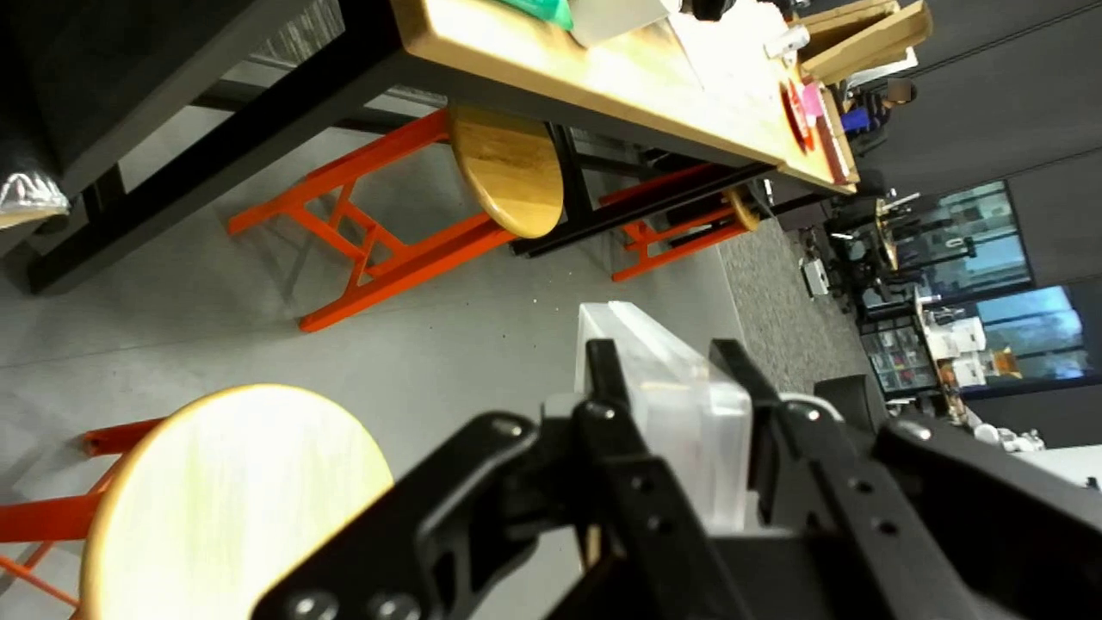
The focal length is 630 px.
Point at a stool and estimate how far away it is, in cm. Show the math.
Pixel: (503, 147)
Endpoints: (371, 142), (429, 278)
Apparent size = √((429 - 371)² + (278 - 142)²) = 148 px
True size ≈ 27.0 cm
Distance = focal length · true size / apparent size = 630 · 27.0 / 148 = 114.9 cm
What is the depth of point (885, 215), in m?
5.203
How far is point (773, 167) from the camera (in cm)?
167.8
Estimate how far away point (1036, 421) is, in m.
4.812
